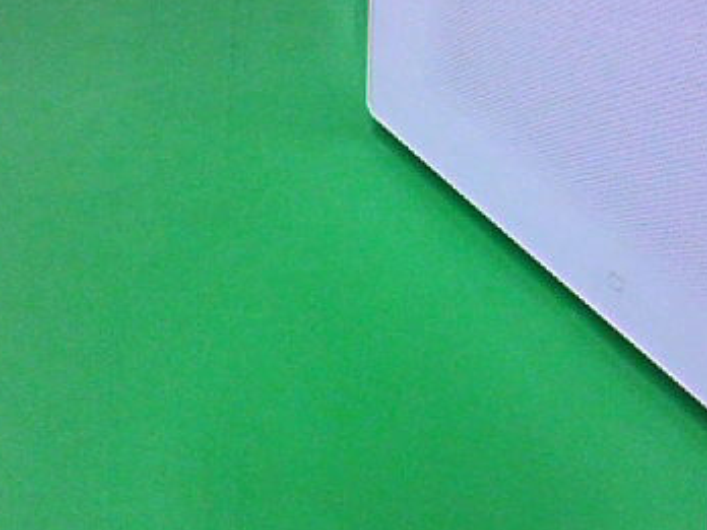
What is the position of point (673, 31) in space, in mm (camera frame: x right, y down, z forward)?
(112, -82, 357)

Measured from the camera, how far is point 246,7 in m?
0.650

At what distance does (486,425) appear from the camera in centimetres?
43.3

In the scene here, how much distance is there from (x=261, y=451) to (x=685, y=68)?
0.739 ft

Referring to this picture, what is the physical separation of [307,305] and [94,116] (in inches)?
7.57

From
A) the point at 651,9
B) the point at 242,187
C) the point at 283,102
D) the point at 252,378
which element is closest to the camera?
the point at 651,9

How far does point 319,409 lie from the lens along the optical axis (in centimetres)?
43.9

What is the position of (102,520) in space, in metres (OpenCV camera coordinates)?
(-0.101, 0.103, 0.402)

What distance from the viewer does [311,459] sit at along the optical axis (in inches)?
16.59

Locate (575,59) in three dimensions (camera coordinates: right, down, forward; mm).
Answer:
(88, -82, 404)

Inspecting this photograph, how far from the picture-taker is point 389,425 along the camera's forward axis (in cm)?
43.3

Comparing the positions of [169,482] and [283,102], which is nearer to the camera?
[169,482]

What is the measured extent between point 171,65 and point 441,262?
22.5 centimetres

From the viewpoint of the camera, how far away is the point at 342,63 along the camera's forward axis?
609 millimetres

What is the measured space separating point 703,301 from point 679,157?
6.2 centimetres

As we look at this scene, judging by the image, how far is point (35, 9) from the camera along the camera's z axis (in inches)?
25.62

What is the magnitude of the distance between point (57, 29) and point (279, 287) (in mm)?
265

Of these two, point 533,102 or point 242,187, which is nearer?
point 533,102

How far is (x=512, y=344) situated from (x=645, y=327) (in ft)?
0.191

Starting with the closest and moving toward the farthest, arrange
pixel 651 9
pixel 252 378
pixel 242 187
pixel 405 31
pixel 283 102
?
pixel 651 9
pixel 252 378
pixel 405 31
pixel 242 187
pixel 283 102

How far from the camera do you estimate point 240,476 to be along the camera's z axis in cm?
41.6

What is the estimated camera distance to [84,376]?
1.480 feet
